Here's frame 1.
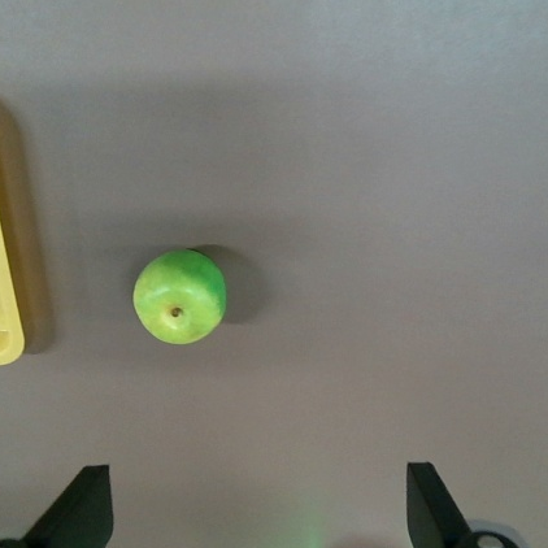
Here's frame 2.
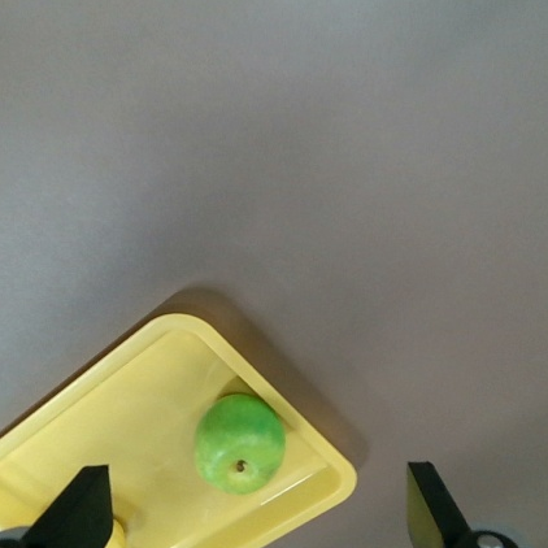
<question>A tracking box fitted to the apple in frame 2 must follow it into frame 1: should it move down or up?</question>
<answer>up</answer>
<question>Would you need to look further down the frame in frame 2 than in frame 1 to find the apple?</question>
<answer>yes</answer>
